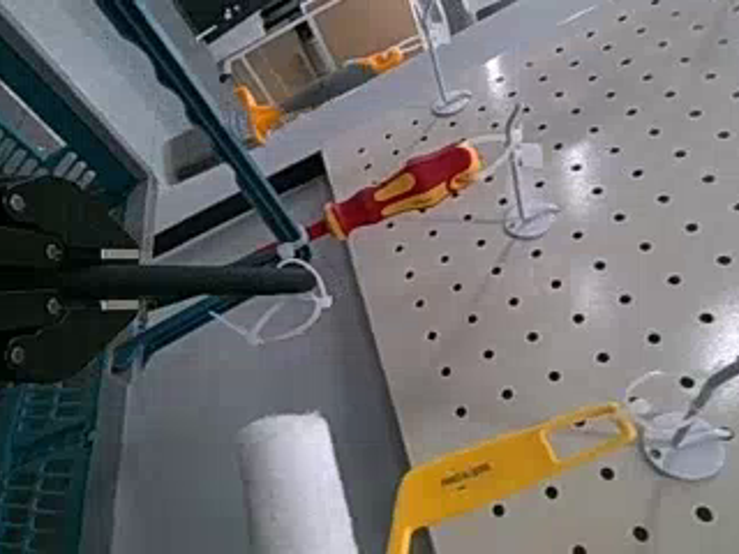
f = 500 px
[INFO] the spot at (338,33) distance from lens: 454.9 centimetres
